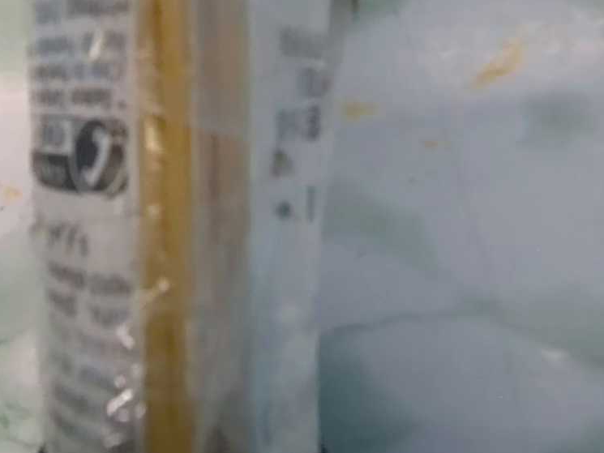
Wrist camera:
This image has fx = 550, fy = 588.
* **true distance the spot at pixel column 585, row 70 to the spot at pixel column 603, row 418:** 2.1 inches
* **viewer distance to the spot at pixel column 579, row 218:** 4.0 inches
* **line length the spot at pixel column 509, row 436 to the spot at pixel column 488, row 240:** 1.3 inches
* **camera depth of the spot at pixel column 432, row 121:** 3.8 inches
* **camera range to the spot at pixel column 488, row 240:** 4.0 inches
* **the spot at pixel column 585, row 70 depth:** 3.7 inches
